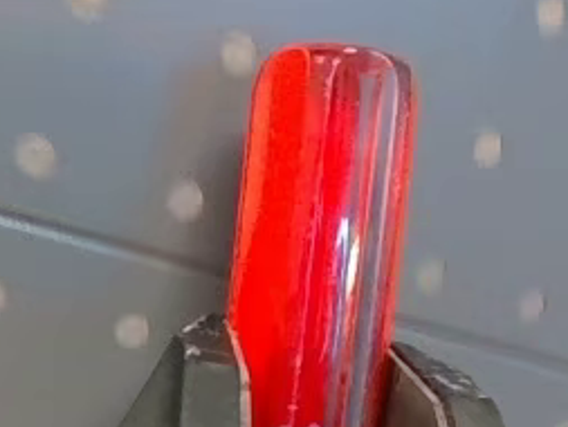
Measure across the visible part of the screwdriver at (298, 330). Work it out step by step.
Actual size ≈ 2.1 cm
Edge pixels: (228, 322), (389, 341)
Apparent size = √((389 − 228)² + (341 − 322)²) = 162 px
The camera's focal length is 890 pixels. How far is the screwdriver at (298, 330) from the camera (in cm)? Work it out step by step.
Depth = focal length × actual size ÷ apparent size = 890 × 2.1 ÷ 162 = 11.5 cm
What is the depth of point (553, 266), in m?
0.161
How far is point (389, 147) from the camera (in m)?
0.112
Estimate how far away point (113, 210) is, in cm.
13.5
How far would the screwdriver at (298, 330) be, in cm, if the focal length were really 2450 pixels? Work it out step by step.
Depth = focal length × actual size ÷ apparent size = 2450 × 2.1 ÷ 162 = 31.8 cm
